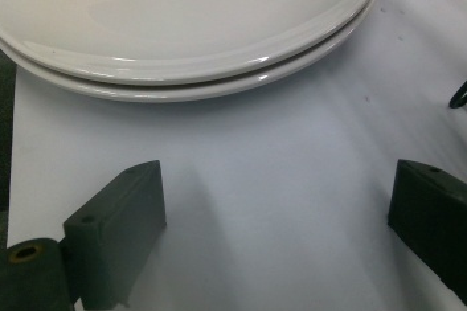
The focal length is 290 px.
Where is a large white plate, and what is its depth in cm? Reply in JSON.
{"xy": [132, 43], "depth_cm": 14.0}
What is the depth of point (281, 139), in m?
0.12
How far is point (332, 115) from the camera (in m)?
0.12
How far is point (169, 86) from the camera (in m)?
0.10
